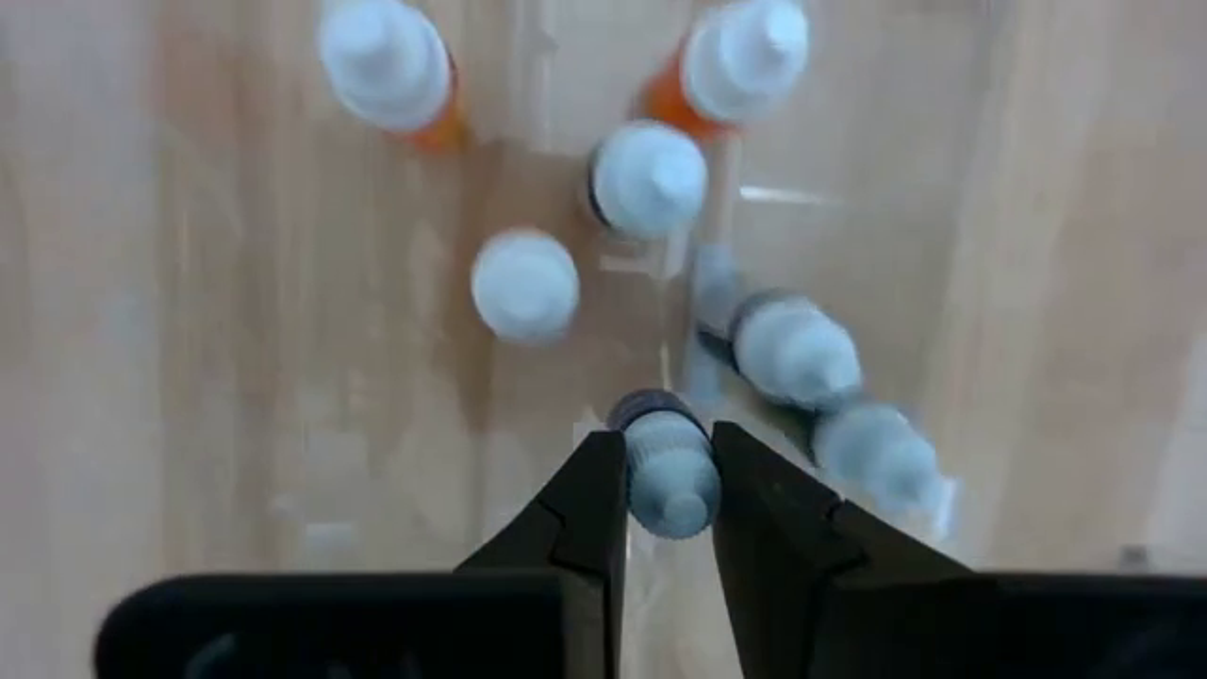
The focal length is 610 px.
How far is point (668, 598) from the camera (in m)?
0.15
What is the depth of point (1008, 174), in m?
0.14
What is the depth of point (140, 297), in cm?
12.3
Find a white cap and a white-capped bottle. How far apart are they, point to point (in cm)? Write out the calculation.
White cap: at (525, 274), depth ≈ 9.7 cm
White-capped bottle: at (383, 53), depth ≈ 7.9 cm
Offset across the image ≈ 3.1 cm
Depth offset = 9.7 − 7.9 = 1.8 cm
Total distance = √(offset across the image² + depth offset²) = √(3.1² + 1.8²) = 3.6 cm
